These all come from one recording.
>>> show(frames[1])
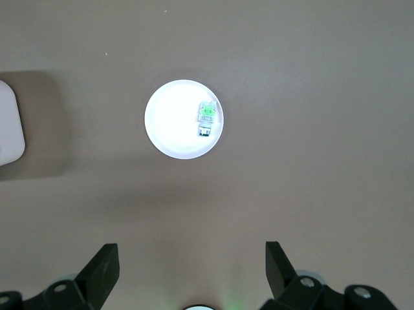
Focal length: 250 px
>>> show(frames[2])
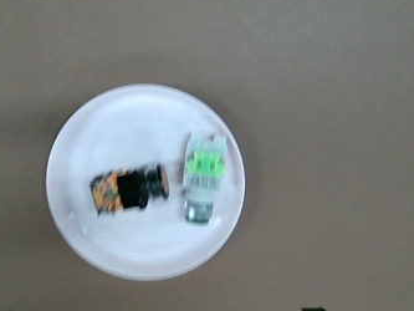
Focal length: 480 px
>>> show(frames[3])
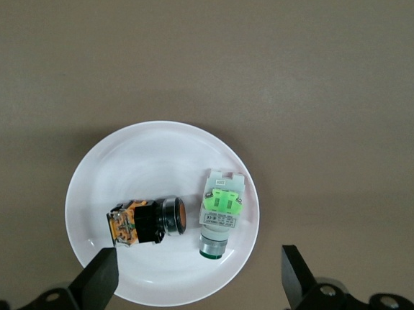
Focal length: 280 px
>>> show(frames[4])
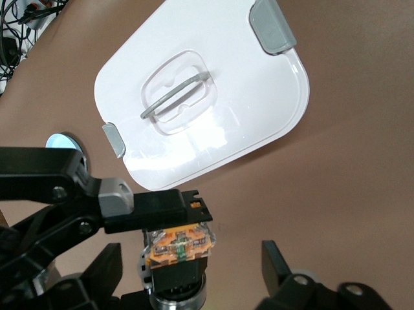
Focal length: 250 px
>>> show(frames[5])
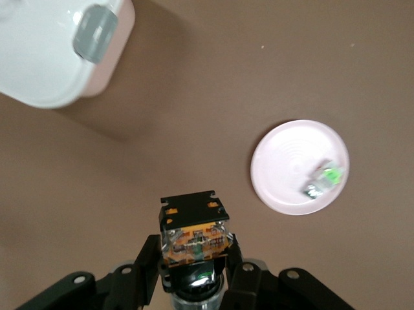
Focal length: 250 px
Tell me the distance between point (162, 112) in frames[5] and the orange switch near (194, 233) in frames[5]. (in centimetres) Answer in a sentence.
A straight line from point (162, 112) in frames[5] to the orange switch near (194, 233) in frames[5] would be 37.7 cm long.

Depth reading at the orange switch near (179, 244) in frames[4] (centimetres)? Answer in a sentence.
As far as I can tell, the orange switch near (179, 244) in frames[4] is 15.6 cm from the camera.

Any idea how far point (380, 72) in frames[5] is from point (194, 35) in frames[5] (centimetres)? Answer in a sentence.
In the real scene, point (380, 72) in frames[5] and point (194, 35) in frames[5] are separated by 35.5 cm, point to point.

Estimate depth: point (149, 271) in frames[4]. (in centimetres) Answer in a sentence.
The distance between the lens and point (149, 271) in frames[4] is 16.6 cm.

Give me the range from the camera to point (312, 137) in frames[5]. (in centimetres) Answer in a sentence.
The distance between the lens and point (312, 137) in frames[5] is 47.7 cm.

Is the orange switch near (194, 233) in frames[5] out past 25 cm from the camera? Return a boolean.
false

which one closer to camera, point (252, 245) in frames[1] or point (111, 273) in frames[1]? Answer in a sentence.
Looking at point (252, 245) in frames[1] and point (111, 273) in frames[1], what sits nearer the lens is point (111, 273) in frames[1].

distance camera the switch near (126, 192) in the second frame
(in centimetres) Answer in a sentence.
The switch near (126, 192) in the second frame lies at roughly 43.2 cm from the camera.

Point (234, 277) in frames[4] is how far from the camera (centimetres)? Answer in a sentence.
Along the camera's viewing axis, point (234, 277) in frames[4] is 58.9 cm out.

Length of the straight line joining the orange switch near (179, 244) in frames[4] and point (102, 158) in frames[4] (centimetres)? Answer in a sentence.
The distance of the orange switch near (179, 244) in frames[4] from point (102, 158) in frames[4] is about 62.1 cm.

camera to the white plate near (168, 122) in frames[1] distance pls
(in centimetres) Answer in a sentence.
The camera's distance to the white plate near (168, 122) in frames[1] comes out to 59.8 cm.

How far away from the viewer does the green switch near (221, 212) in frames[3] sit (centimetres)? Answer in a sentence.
Relative to the camera, the green switch near (221, 212) in frames[3] sits at a depth of 25.5 cm.

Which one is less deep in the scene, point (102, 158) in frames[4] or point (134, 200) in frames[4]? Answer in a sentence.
Of point (102, 158) in frames[4] and point (134, 200) in frames[4], the lower depth value goes to point (134, 200) in frames[4].

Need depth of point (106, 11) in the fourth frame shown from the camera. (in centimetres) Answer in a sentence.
The distance from the camera to point (106, 11) in the fourth frame shown is 58.2 cm.

